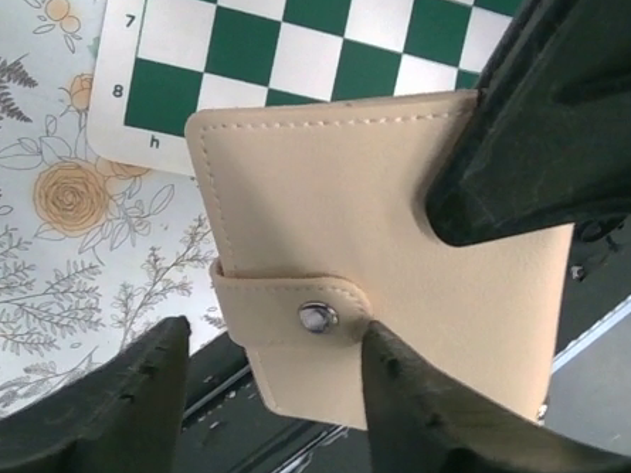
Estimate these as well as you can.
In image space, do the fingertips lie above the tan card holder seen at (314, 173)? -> No
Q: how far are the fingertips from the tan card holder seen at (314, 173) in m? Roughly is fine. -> About 0.04 m
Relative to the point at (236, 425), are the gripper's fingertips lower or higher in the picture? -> Higher
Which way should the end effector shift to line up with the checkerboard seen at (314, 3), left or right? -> Right
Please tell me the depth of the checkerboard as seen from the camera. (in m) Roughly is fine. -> About 0.34 m
